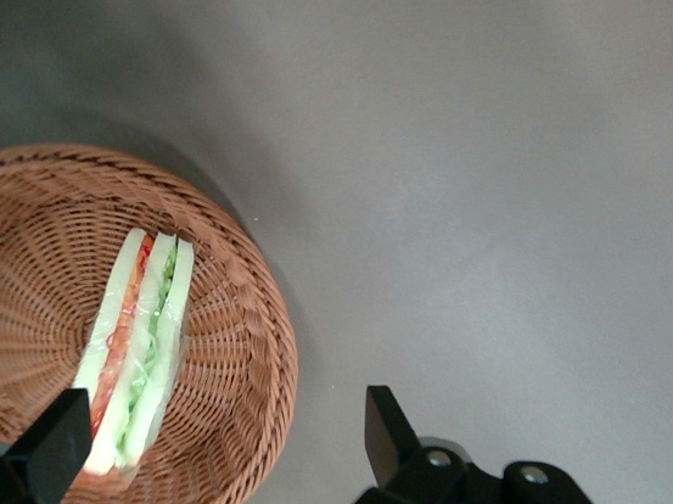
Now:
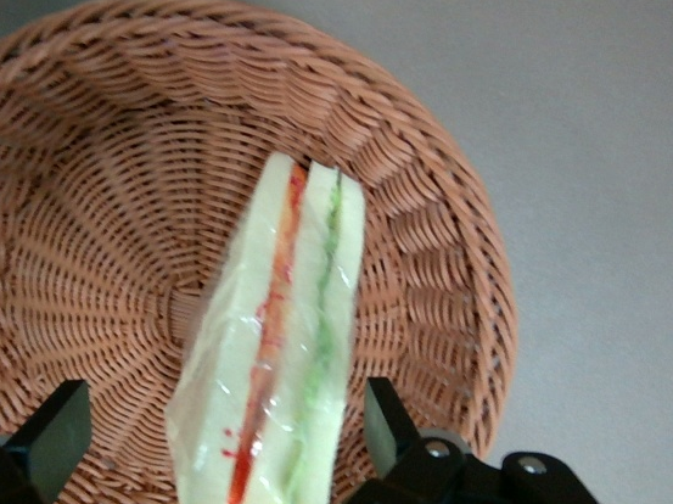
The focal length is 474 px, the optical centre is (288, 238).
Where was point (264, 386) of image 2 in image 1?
[109, 384]
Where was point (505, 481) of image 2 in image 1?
on the gripper
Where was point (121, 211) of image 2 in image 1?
[43, 274]
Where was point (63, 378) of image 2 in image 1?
[18, 394]
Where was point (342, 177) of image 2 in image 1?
[179, 241]
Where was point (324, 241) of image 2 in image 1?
[158, 288]
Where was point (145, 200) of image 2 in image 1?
[58, 266]
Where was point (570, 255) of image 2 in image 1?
[358, 276]
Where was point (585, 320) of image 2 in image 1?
[378, 321]
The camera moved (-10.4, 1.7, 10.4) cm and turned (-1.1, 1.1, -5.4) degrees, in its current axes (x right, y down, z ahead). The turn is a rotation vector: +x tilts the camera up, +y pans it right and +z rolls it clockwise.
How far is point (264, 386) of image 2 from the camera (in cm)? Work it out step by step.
Match in image 1: (109, 384)
Lens distortion: small
With the camera's turn undone = (109, 384) rotated by (1.1, -1.1, 5.4) degrees = (87, 357)
Parallax in x = 87 − 264 = -177 px
Pixels from centre = 87 − 288 = -201 px
Depth = (focal length × move right − pixels from centre × move ahead) ÷ parallax = (474 × (-10.4) − (-201) × 10.4) ÷ (-177) = (-4929.6 − (-2090.4)) ÷ (-177) = -2839.2 ÷ (-177) = 16.0 cm
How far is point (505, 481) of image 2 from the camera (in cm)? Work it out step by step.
Match in image 1: it moves with the camera, so can't triangulate
Estimated depth ≈ 10.1 cm
